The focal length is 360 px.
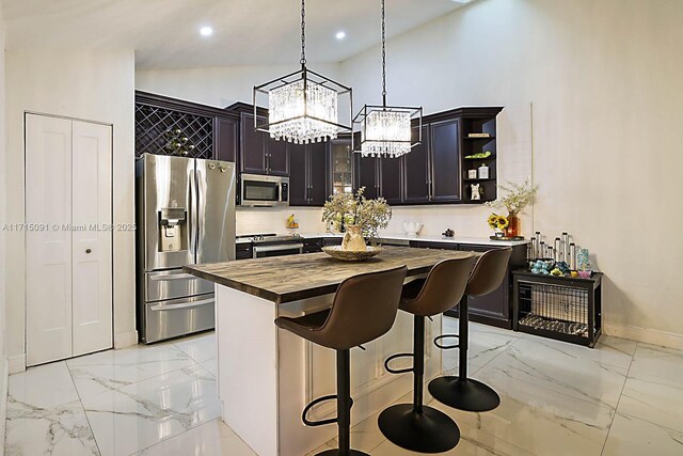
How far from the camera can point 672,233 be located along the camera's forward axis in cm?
338

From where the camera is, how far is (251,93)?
17.4ft

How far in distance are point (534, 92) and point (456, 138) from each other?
3.20ft

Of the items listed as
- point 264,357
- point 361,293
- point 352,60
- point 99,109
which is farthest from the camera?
point 352,60

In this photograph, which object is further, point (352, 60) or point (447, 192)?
point (352, 60)

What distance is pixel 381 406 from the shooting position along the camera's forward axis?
7.69ft

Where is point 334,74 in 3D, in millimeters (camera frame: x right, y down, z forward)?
(-123, -2720, 6445)

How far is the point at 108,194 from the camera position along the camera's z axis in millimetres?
3408

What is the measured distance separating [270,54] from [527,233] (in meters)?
4.09

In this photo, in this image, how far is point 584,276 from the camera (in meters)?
3.52

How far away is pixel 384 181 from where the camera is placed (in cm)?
531

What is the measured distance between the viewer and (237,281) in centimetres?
173

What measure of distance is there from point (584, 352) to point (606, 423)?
1.27 meters

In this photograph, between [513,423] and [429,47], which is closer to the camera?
[513,423]

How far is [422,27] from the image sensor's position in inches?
208

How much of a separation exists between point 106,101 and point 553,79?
463 centimetres

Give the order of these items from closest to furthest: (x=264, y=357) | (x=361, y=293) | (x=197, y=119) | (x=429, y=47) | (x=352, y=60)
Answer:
(x=361, y=293) < (x=264, y=357) < (x=197, y=119) < (x=429, y=47) < (x=352, y=60)

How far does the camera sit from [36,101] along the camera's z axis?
3021 millimetres

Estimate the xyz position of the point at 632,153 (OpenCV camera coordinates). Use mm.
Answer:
(2853, -733, 3572)

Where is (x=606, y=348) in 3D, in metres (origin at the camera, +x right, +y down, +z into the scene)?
(2.46, 1.12, 3.38)

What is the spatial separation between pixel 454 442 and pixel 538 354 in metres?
1.73

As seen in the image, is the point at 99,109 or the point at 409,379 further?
the point at 99,109

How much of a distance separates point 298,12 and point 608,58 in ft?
10.6
